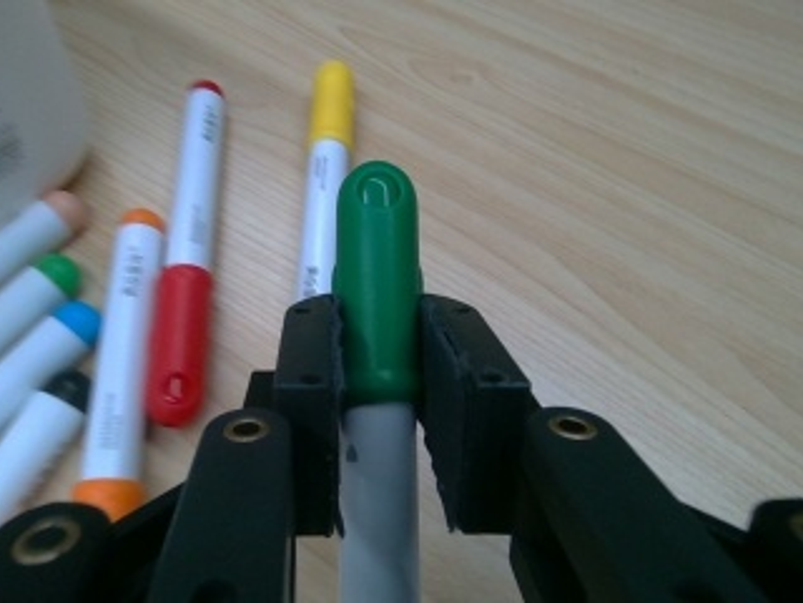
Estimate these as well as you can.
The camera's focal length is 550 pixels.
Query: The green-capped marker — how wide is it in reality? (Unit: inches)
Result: 0.7
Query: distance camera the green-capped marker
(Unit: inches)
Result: 4.0
